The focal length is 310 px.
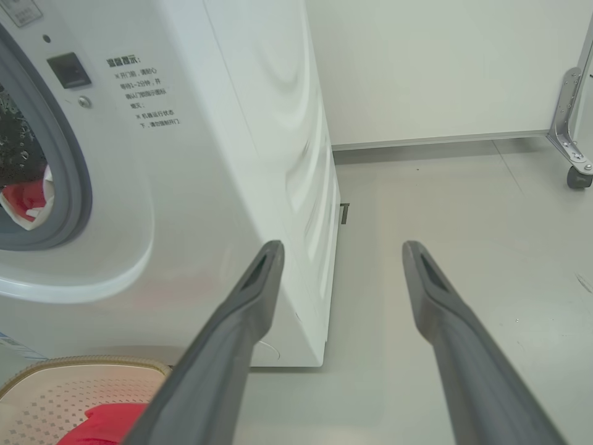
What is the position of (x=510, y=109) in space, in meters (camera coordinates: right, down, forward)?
(0.550, -0.294, 0.737)

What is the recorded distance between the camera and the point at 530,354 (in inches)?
16.75

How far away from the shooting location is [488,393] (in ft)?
0.17

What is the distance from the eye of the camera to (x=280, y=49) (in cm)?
39.5

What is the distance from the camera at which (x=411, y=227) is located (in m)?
0.71

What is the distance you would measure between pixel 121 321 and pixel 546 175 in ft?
3.22

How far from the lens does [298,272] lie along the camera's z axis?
1.271ft

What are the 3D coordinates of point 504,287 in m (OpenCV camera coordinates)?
(0.395, 0.122, 0.526)

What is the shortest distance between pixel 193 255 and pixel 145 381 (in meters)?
0.26

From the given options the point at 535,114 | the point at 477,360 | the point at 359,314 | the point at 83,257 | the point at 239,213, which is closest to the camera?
the point at 477,360

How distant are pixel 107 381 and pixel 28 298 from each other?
158mm

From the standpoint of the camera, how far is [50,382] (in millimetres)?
459

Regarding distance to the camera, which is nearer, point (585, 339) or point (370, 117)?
point (585, 339)

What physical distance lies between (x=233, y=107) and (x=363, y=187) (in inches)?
26.02

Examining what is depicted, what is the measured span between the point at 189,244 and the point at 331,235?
15.69 inches

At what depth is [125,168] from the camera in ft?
0.91

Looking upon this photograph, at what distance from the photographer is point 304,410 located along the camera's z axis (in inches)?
17.79

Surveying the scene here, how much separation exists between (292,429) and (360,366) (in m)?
0.14

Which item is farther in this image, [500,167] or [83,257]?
[500,167]

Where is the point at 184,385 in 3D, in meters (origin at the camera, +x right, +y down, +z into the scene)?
(-0.023, 0.033, 0.061)

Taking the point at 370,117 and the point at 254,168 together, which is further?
the point at 370,117

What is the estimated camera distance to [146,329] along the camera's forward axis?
0.44 metres

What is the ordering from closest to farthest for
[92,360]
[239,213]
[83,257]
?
[239,213], [83,257], [92,360]
